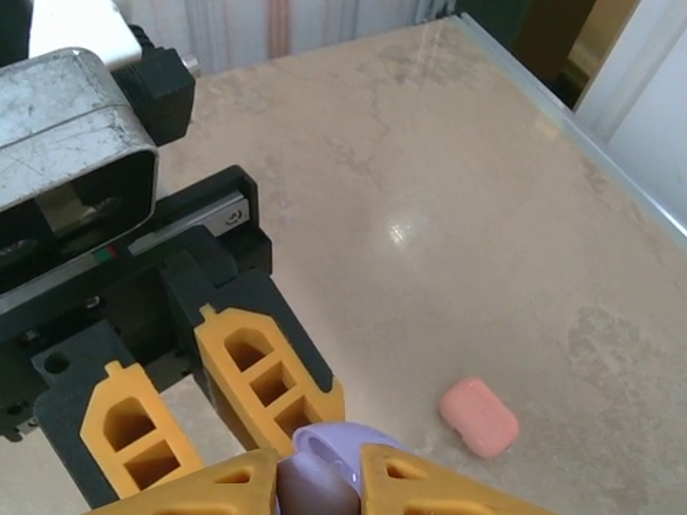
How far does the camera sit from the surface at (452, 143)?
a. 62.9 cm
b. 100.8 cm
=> a
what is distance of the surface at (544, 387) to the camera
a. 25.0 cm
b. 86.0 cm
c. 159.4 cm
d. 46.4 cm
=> d
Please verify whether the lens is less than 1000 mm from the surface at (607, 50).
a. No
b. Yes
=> b
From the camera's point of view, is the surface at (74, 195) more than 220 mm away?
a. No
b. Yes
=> a
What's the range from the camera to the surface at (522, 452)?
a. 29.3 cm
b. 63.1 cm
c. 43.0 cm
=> c
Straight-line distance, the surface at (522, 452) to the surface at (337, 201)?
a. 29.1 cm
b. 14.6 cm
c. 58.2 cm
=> a
